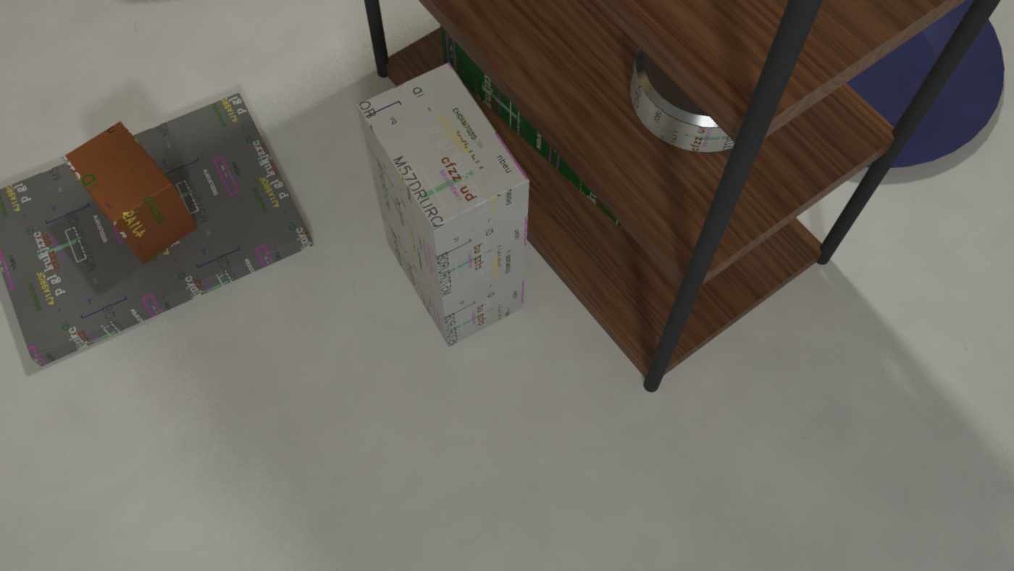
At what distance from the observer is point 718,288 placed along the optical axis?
72.4cm

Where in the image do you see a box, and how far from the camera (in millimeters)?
(449, 201), 564 millimeters

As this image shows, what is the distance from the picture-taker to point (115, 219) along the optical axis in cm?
67.1

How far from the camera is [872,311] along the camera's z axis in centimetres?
73.4

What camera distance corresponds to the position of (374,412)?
0.699m

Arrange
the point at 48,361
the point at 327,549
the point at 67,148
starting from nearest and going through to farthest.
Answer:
1. the point at 327,549
2. the point at 48,361
3. the point at 67,148

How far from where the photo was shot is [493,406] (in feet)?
2.299

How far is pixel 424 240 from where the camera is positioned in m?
0.600

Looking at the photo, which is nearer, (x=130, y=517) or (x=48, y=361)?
(x=130, y=517)

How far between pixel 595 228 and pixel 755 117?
34.4 cm

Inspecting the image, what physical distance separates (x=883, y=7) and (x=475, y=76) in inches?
14.89

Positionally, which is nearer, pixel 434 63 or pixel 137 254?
pixel 137 254

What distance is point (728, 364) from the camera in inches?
28.15

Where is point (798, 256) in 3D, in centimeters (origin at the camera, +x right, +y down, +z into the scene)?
(21.5, -2.2, 73.6)

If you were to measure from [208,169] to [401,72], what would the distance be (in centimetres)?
17.2

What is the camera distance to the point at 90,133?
0.797 meters

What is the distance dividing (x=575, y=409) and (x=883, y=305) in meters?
0.244

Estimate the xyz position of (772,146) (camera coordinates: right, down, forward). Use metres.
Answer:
(0.159, -0.084, 0.597)
